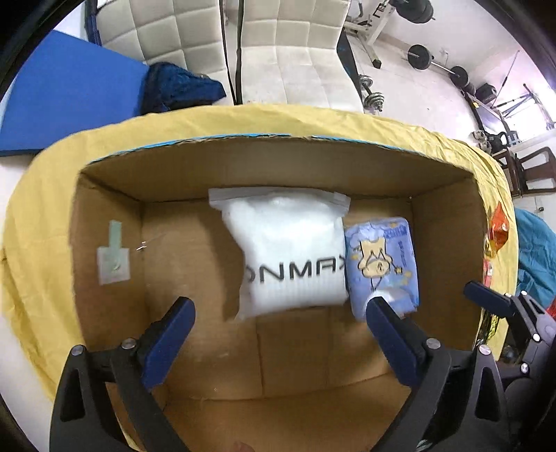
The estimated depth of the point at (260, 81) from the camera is 0.60 m.
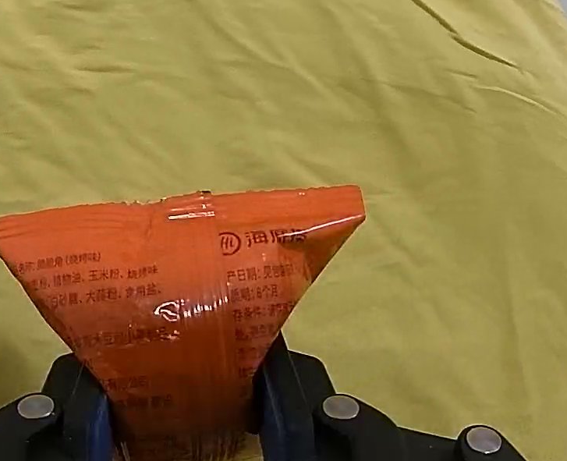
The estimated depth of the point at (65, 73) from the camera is 0.27 m.
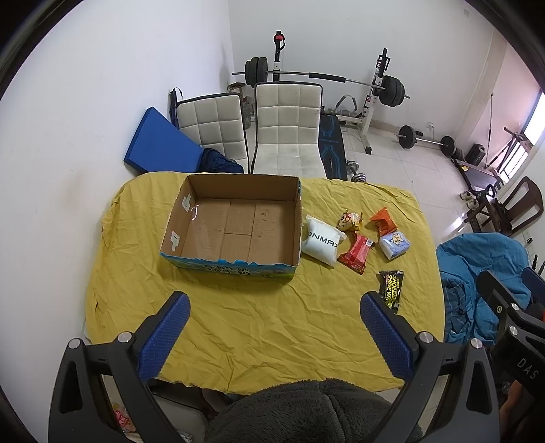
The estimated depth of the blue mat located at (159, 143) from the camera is 0.78 m.
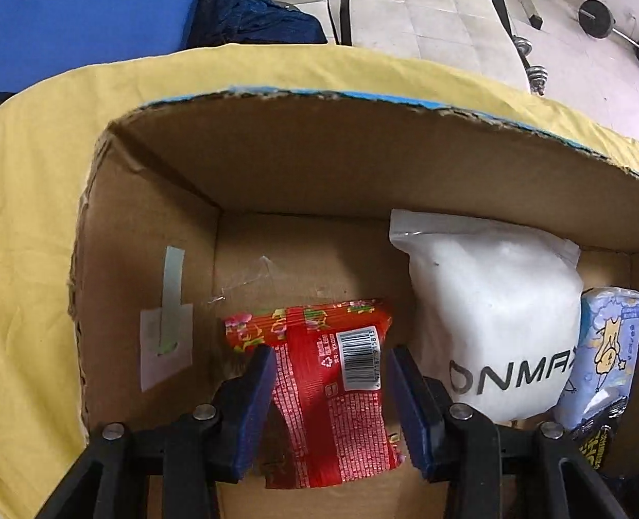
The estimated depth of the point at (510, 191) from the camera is 0.11 m.
